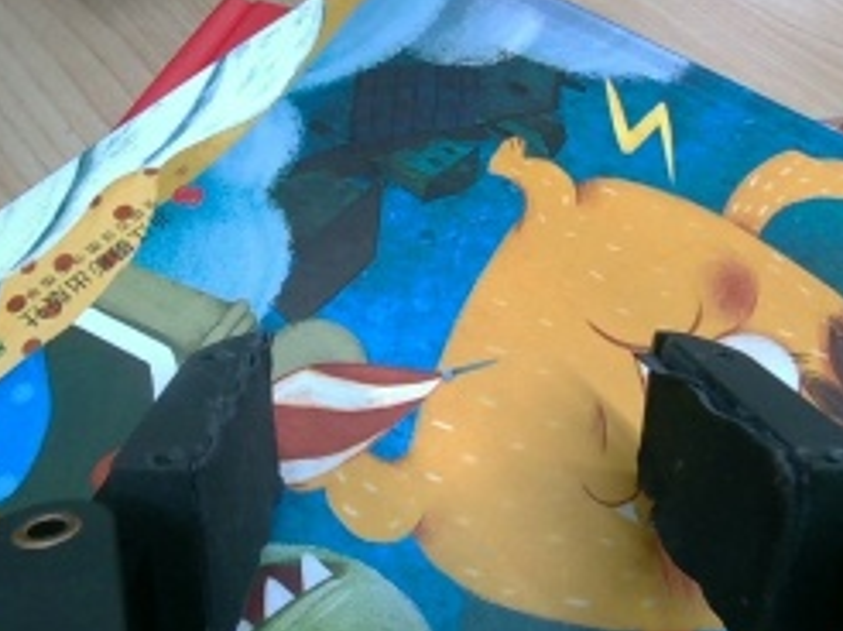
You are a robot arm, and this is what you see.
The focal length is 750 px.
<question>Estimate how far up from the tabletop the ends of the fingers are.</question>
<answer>The tool tip's height over the tabletop is 3.1 cm.</answer>
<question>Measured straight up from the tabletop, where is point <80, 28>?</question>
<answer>Relative to the tabletop, the height of point <80, 28> is 0.0 cm.</answer>
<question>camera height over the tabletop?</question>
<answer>The camera is 13.1 cm above the tabletop.</answer>
